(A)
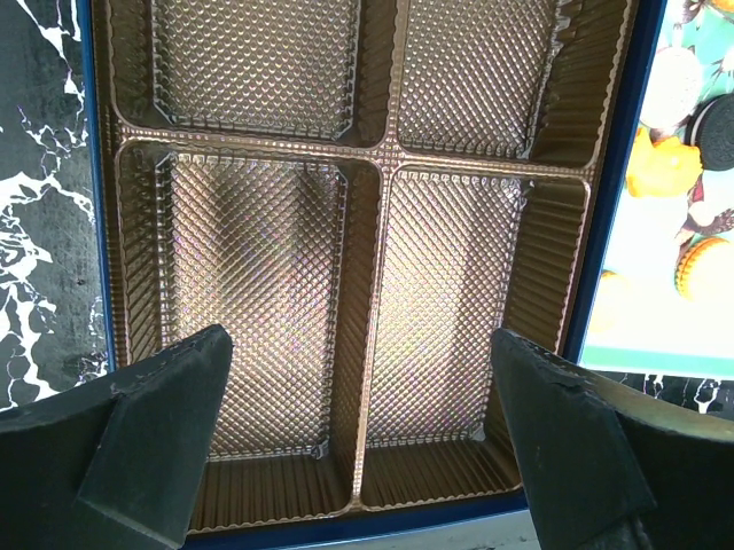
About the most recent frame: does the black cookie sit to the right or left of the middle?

right

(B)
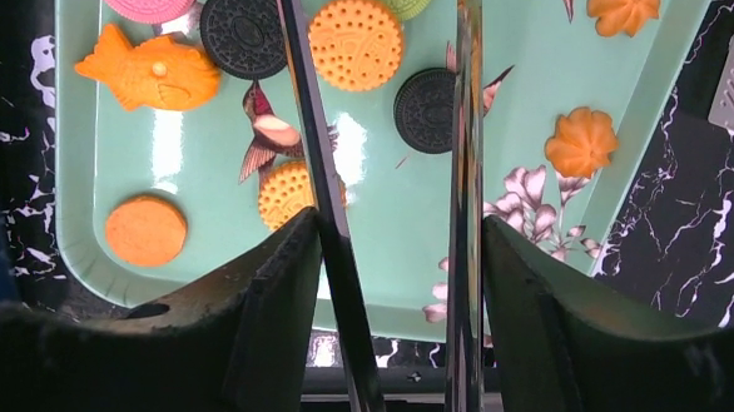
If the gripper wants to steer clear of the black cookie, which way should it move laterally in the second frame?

right

